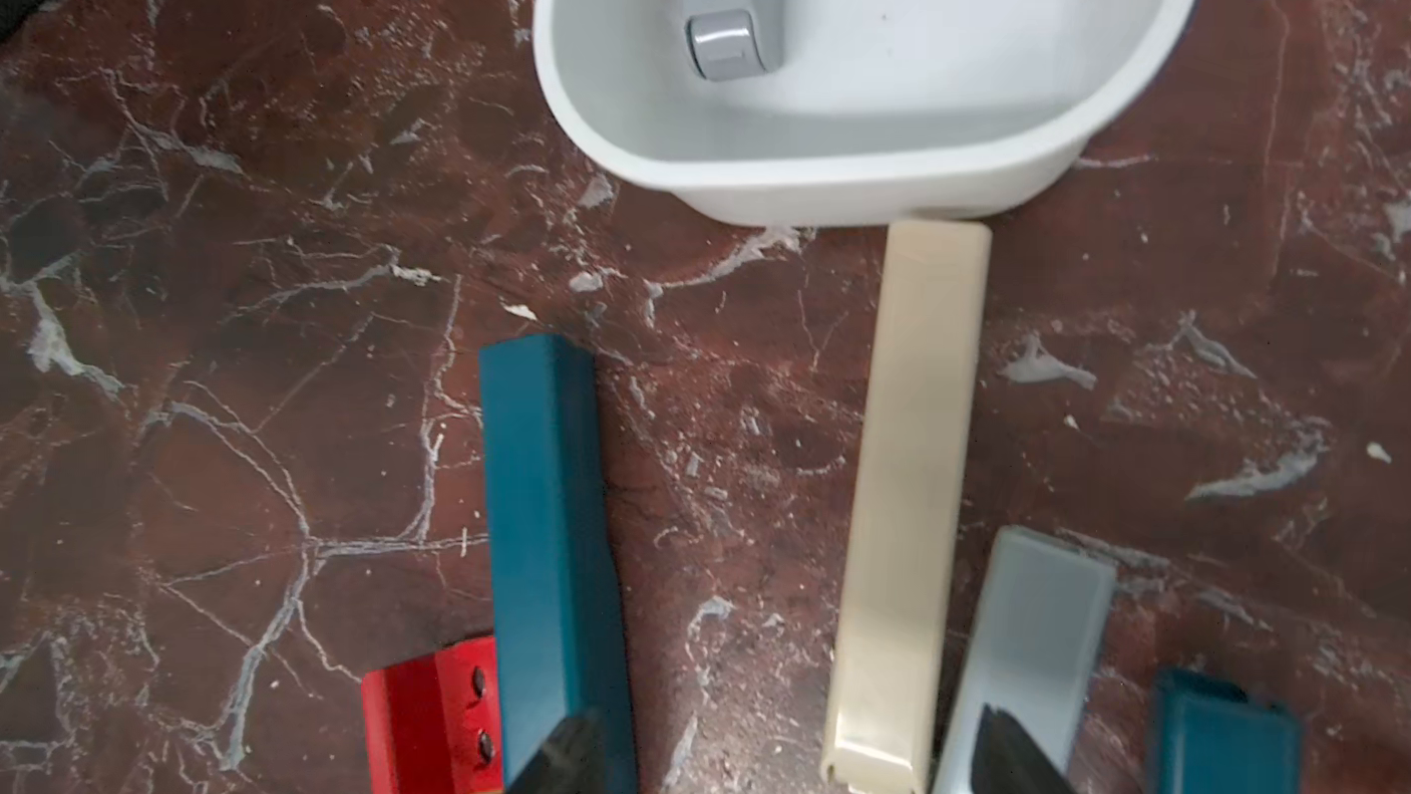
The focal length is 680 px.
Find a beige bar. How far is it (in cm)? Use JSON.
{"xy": [882, 701], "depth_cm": 16.9}
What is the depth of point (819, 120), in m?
0.230
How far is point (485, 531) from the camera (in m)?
0.240
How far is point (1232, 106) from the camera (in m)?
0.200
